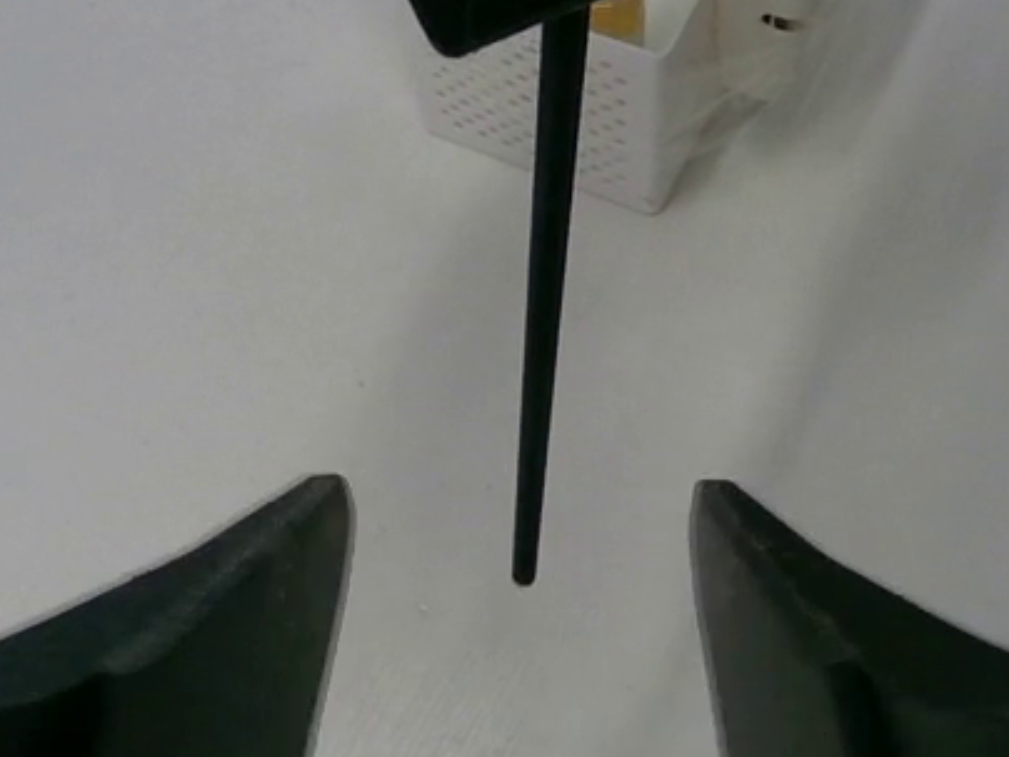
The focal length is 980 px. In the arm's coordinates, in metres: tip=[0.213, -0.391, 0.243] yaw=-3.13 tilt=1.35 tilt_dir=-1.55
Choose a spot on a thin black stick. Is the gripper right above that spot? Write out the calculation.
Thin black stick: pixel (563, 48)
Going straight down, the gripper lands at: (564, 712)
Offset right in the picture ≈ 0.009 m
Offset up in the picture ≈ 0.044 m
Picture right, in the arm's axes = (cos(yaw), sin(yaw)) = (cos(-3.13), sin(-3.13)) = (-1.000, -0.012)
Picture up, in the arm's axes = (-sin(yaw), cos(yaw)) = (0.012, -1.000)
Move = offset right · picture right + offset up · picture up = 0.009 · (-1.000, -0.012) + 0.044 · (0.012, -1.000) = (-0.008, -0.044) m
New position = tip + move = (0.213, -0.391) + (-0.008, -0.044) = (0.205, -0.435) m
Distance to move = √((-0.008)² + (-0.044)²) = 0.045 m
Lined up (within 0.02 m)? 0.045 ≥ 0.02, so no
